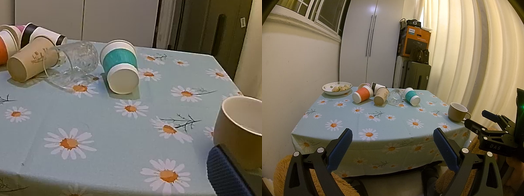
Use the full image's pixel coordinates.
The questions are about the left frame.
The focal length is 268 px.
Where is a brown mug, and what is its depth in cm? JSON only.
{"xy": [252, 134], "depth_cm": 26.9}
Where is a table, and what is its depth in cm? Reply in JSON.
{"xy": [101, 117], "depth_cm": 40.6}
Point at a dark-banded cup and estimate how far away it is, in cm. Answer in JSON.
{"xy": [36, 31], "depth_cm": 57.7}
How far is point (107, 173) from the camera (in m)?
0.298
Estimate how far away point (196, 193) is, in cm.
27.1
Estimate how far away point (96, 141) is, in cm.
35.2
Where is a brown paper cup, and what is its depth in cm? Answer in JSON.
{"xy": [34, 61], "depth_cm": 48.1}
